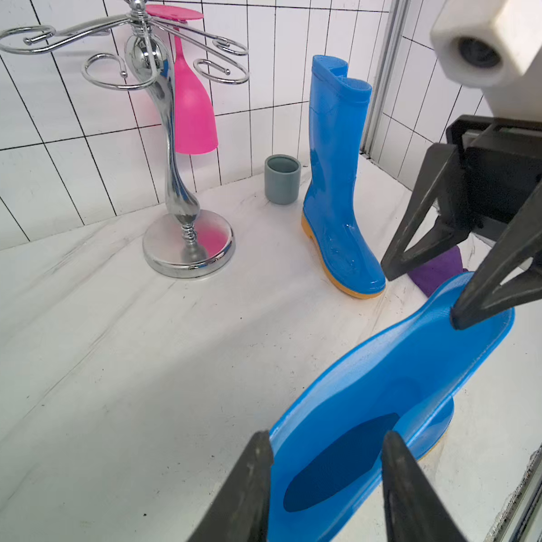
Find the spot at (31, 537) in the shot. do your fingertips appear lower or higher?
higher
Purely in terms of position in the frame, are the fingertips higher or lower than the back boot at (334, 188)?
lower
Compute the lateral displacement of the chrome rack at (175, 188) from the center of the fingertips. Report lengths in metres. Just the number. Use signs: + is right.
-0.195
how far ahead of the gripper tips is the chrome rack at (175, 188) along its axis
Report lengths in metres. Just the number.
0.370
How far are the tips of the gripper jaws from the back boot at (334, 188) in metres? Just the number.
0.427
